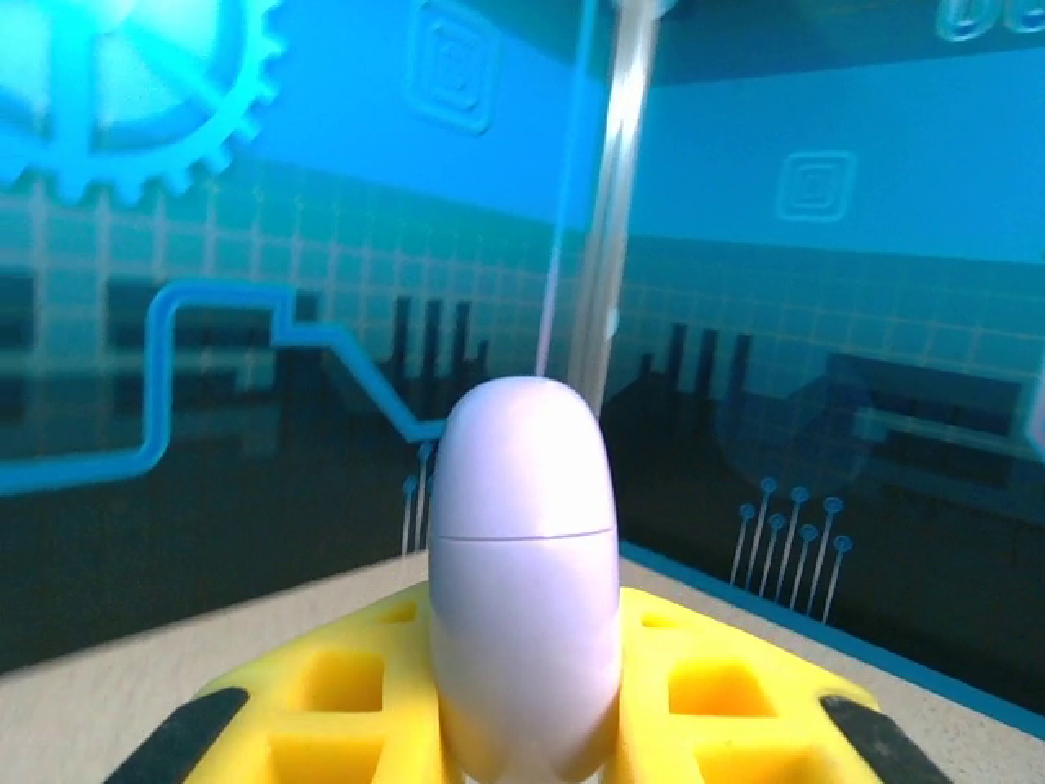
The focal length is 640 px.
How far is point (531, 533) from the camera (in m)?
0.06
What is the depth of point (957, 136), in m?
0.61
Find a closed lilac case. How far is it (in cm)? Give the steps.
Position in the image: (523, 588)
Endpoints: (429, 583), (619, 577)
Size in the image = sqrt((619 - 429)^2 + (583 - 577)^2) = 190 px
True size: about 1.9 cm
Distance = focal length * true size / size in the image = 640 * 1.9 / 190 = 6.4 cm
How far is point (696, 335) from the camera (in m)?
0.80
